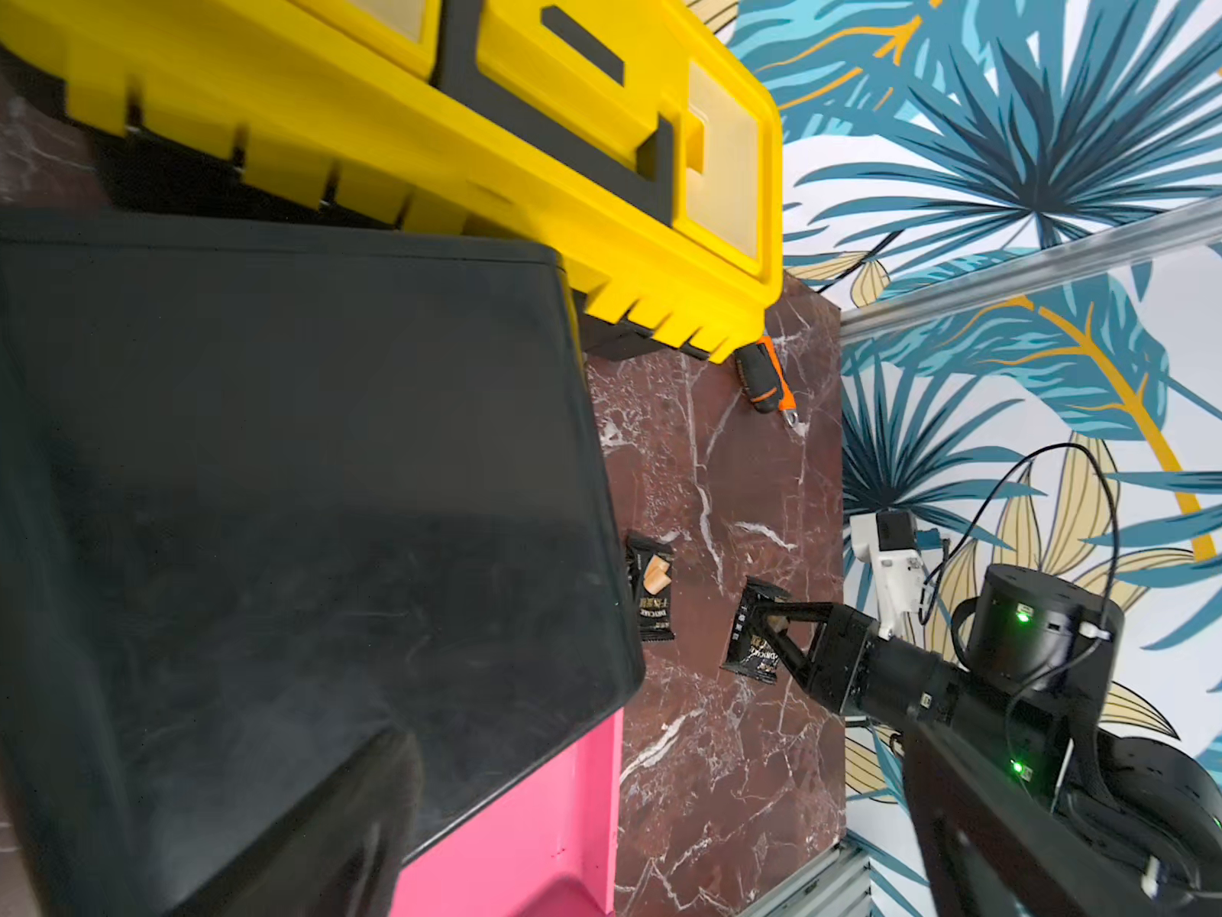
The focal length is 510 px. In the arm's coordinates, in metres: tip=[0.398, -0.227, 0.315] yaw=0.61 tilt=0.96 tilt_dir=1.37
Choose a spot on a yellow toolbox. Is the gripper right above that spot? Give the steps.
Yellow toolbox: at (572, 125)
Where the gripper would land: (422, 652)
Gap right in the image ≈ 0.063 m
Gap up in the image ≈ 0.221 m
Image right, in the arm's axes = (cos(yaw), sin(yaw)) = (cos(0.61), sin(0.61)) = (0.820, 0.573)
Image up, in the arm's axes = (-sin(yaw), cos(yaw)) = (-0.573, 0.820)
Move = gap right × image right + gap up × image up = 0.063 × (0.820, 0.573) + 0.221 × (-0.573, 0.820) = (-0.075, 0.217) m
Goal = tip + move = (0.398, -0.227) + (-0.075, 0.217) = (0.323, -0.010) m
Distance to move = √((-0.075)² + 0.217²) = 0.230 m
Lined up (within 0.02 m)? 0.230 ≥ 0.02, so no
